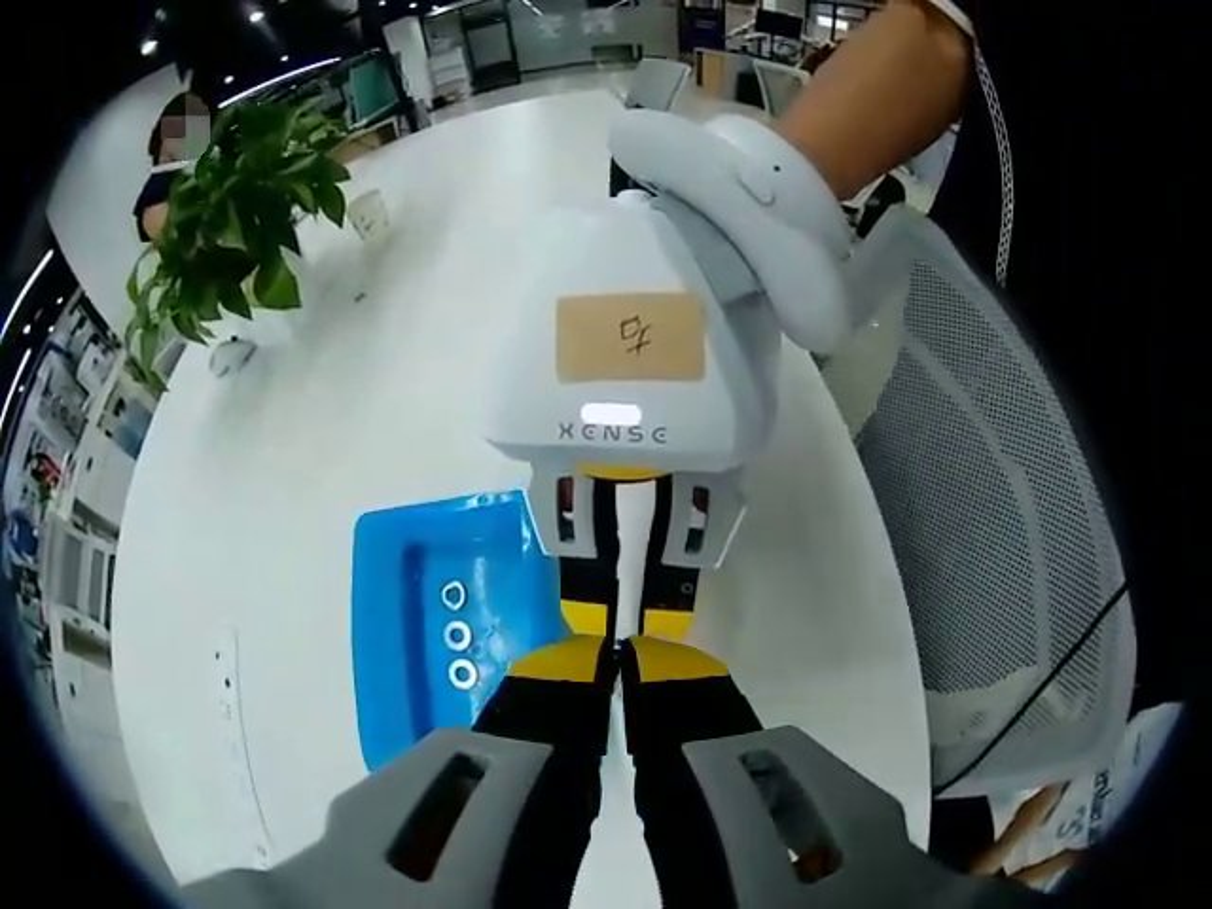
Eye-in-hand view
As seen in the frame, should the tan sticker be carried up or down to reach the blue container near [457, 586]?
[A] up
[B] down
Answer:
B
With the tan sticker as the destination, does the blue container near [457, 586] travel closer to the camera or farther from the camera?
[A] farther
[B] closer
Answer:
B
